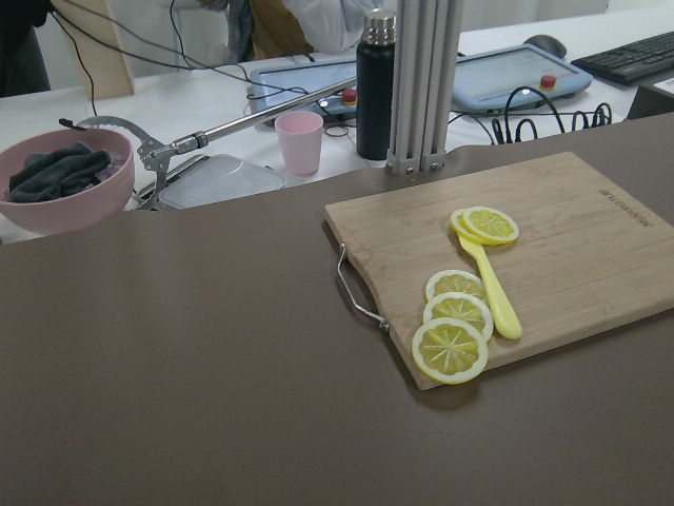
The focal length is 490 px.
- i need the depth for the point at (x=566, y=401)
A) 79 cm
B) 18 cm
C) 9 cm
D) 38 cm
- D
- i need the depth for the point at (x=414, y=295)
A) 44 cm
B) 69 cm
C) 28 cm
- A
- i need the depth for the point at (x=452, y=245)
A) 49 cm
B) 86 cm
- A
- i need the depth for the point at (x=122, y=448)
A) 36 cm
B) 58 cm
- A
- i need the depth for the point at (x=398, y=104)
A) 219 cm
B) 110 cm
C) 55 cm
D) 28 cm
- C
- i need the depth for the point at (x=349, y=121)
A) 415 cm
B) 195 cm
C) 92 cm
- C
